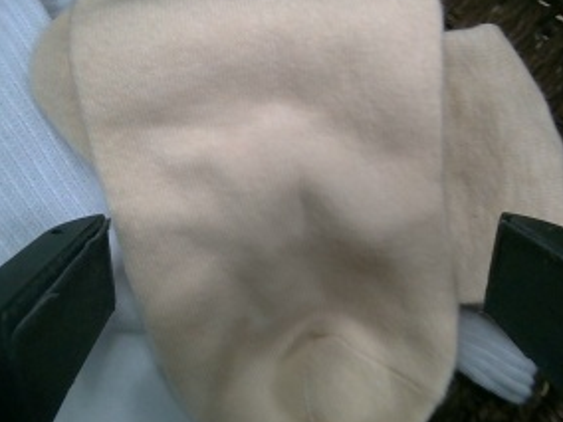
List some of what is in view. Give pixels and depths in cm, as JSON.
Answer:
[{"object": "beige sock", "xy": [284, 214], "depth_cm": 10.0}]

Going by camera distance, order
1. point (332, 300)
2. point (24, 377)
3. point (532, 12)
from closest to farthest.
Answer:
point (24, 377) → point (332, 300) → point (532, 12)

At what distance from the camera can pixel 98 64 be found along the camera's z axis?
0.283 feet

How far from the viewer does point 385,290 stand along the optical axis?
0.105m

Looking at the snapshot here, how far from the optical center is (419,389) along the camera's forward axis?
0.106m

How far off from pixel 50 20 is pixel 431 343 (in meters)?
0.123

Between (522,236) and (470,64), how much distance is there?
2.63 inches

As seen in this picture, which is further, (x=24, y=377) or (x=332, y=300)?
(x=332, y=300)

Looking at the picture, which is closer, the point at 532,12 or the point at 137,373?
the point at 137,373

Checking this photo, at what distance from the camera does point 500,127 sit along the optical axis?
0.418ft

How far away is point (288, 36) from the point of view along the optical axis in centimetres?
9.1

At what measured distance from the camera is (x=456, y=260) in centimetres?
12.7

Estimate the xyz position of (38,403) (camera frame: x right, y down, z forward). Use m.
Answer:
(-0.036, 0.029, 0.062)

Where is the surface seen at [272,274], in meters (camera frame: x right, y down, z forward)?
(-0.002, 0.016, 0.107)

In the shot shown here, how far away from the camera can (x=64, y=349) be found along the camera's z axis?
0.070m

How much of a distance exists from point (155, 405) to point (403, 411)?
0.061 meters

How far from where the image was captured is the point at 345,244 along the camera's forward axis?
0.336 ft

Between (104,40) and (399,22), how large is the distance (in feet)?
0.206
